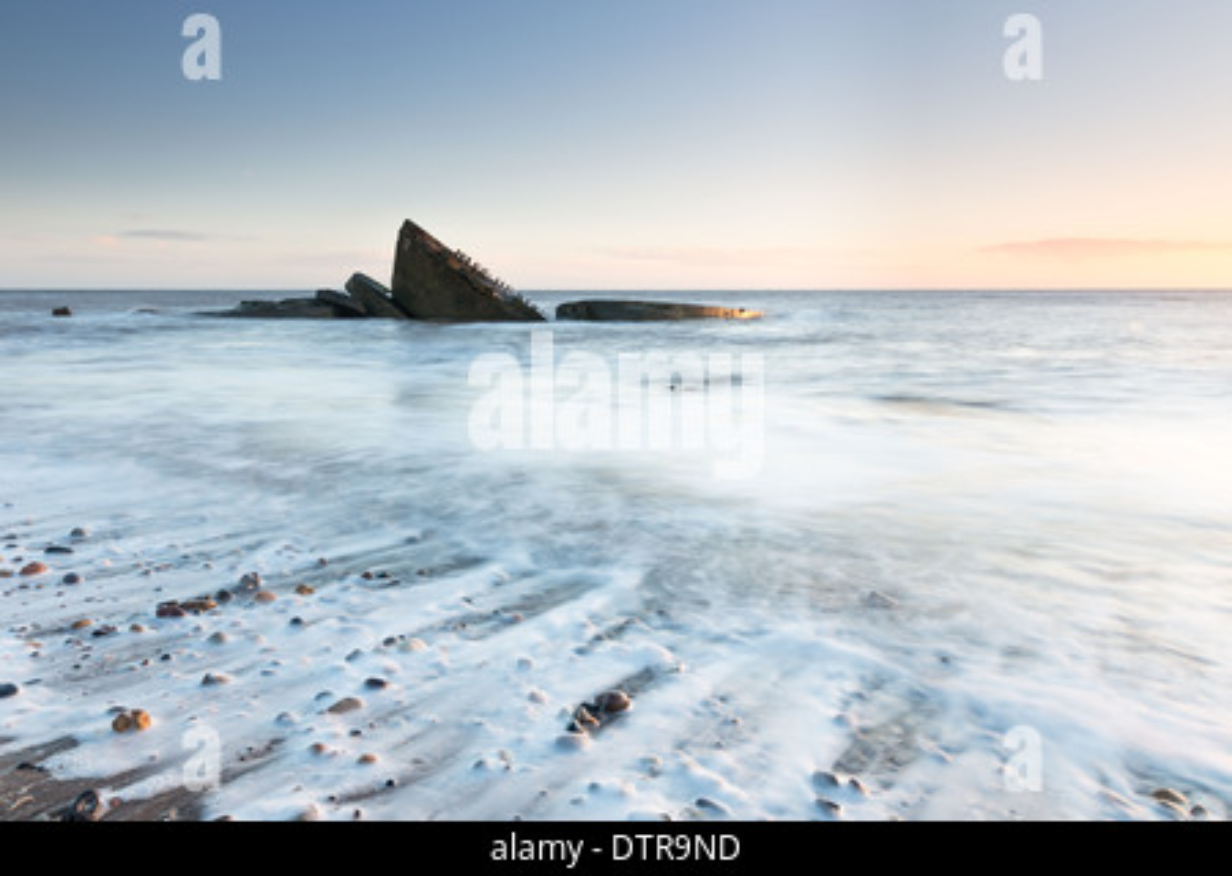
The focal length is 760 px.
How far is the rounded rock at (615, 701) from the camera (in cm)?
249.3
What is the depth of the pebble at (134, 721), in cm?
232.8
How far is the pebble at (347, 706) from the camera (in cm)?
247.1
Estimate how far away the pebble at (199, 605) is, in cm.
323.8
